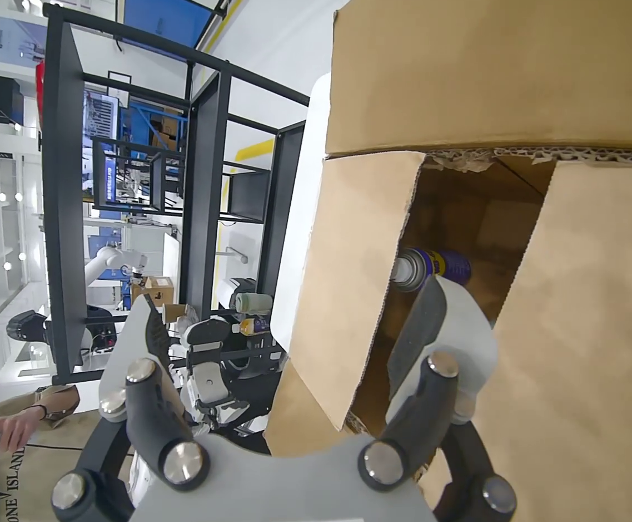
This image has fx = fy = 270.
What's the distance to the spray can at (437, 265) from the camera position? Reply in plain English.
It's about 28.2 cm away.

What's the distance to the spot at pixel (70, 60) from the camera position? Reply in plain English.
It's about 49.2 cm away.

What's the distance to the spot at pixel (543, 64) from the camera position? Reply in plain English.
It's about 12.7 cm away.

